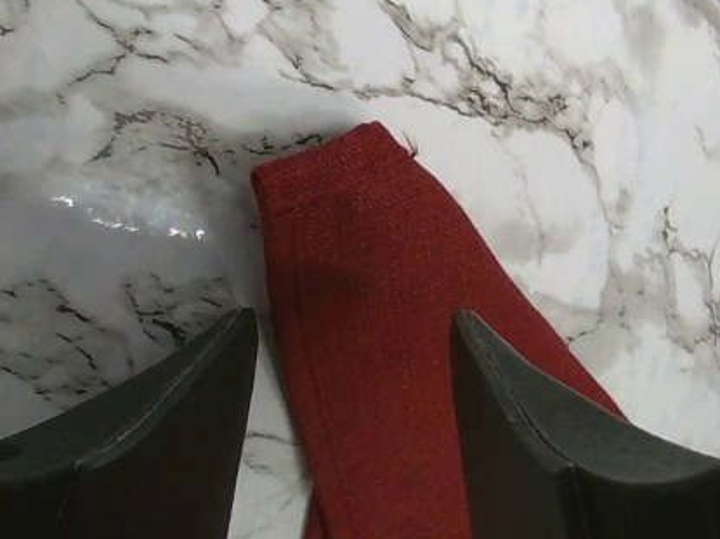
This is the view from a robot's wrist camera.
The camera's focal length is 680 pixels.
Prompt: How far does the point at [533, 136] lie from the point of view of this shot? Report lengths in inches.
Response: About 8.2 in.

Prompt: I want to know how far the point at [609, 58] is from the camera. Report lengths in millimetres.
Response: About 227 mm.

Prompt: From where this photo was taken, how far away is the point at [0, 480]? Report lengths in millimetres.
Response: About 61 mm.

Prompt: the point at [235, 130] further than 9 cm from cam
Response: Yes.

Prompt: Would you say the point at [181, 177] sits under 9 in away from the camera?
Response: Yes.

